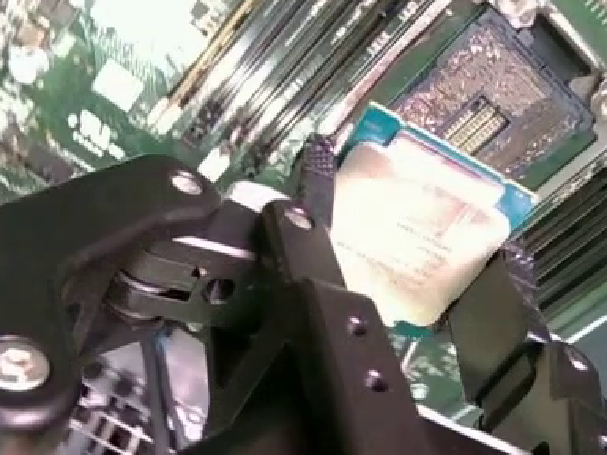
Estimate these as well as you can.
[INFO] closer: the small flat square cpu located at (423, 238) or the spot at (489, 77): small flat square cpu located at (423, 238)
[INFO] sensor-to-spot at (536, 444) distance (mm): 94
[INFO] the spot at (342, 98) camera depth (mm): 204
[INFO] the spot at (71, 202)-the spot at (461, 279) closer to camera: spot at (71, 202)
